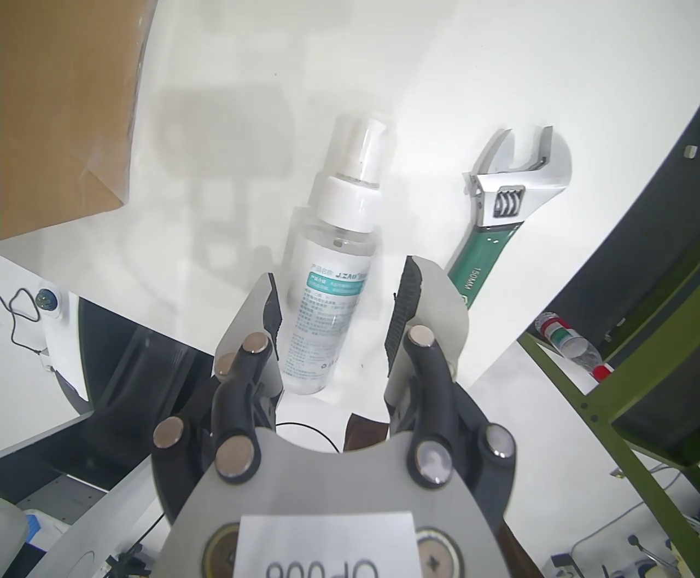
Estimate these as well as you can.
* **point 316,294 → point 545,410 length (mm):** 1368
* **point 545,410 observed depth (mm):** 1023
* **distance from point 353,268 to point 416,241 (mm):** 47
